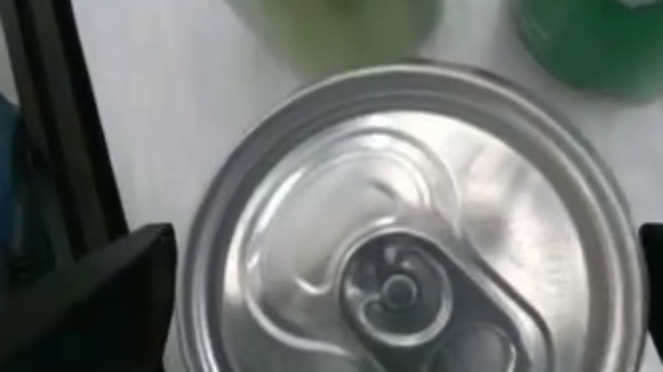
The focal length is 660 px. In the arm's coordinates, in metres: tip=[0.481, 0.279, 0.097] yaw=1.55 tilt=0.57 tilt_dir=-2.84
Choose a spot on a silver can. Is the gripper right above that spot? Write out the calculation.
Silver can: pixel (411, 302)
Where the gripper would land: (416, 260)
Offset right in the picture ≈ 0.002 m
Offset up in the picture ≈ -0.005 m
Picture right, in the arm's axes = (cos(yaw), sin(yaw)) = (cos(1.55), sin(1.55)) = (0.021, 1.000)
Picture up, in the arm's axes = (-sin(yaw), cos(yaw)) = (-1.000, 0.021)
Move = offset right × picture right + offset up × picture up = 0.002 × (0.021, 1.000) + (-0.005) × (-1.000, 0.021) = (0.005, 0.002) m
Goal = tip + move = (0.481, 0.279) + (0.005, 0.002) = (0.486, 0.281) m
Length of the move = √(0.005² + 0.002²) = 0.005 m
Lined up (within 0.02 m)? 0.005 < 0.02, so yes
